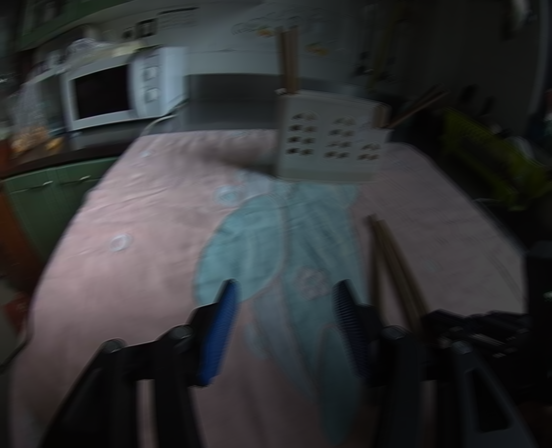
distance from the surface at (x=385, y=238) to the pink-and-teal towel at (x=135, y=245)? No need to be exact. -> 0.32 m
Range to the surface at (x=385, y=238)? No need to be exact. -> 0.31 m
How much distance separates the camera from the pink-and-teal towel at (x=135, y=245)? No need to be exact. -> 0.26 m
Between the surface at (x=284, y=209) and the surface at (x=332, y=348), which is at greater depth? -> The surface at (x=284, y=209)
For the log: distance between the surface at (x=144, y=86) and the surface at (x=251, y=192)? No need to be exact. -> 0.60 m
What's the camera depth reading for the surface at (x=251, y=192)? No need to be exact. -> 0.36 m
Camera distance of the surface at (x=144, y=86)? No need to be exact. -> 0.60 m
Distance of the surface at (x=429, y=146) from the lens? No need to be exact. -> 0.80 m
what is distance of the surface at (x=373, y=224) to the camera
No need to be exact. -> 0.33 m
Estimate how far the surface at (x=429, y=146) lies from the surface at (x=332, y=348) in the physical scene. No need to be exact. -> 0.93 m
